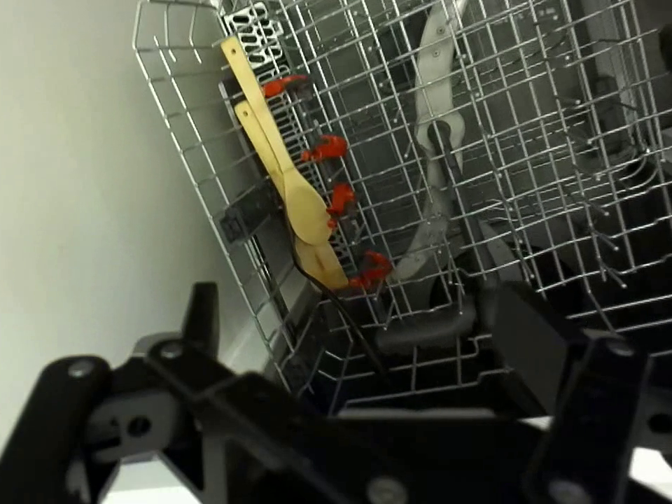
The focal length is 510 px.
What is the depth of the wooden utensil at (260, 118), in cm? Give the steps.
Actual size ≈ 30.0 cm
Edge pixels: (222, 42), (322, 243)
Size in pixels = sqrt((322 - 222)^2 + (243 - 42)^2) = 225 px
Distance from the camera = focal length * actual size / size in pixels = 510 * 30.0 / 225 = 68.0 cm
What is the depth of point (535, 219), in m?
0.641
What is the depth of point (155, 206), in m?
0.711
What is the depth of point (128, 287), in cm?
62.2
